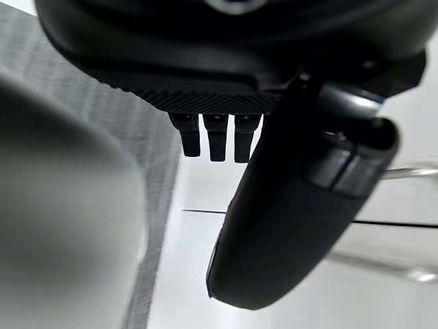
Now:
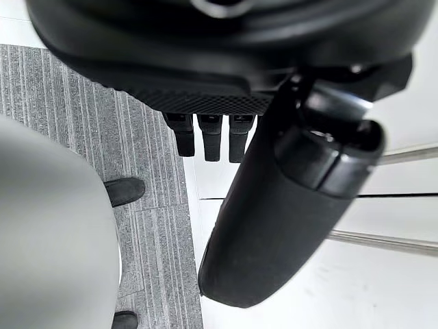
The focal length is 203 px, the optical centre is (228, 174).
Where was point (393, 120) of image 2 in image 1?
hidden
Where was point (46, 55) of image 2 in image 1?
hidden
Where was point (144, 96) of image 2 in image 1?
on the gripper
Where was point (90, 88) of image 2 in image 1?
hidden
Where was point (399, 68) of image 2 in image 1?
on the gripper
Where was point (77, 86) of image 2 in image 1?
hidden
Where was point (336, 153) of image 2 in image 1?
moved
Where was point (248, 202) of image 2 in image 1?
on the gripper
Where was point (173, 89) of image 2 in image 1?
on the gripper
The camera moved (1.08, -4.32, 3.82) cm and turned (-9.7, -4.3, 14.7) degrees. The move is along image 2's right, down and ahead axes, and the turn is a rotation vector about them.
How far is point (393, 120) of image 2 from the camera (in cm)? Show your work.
Same point in image 1: hidden, so can't triangulate
Depth by eye ≈ 15.0 cm
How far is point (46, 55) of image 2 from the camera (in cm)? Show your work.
Same point in image 1: hidden, so can't triangulate
Depth by eye ≈ 50.5 cm
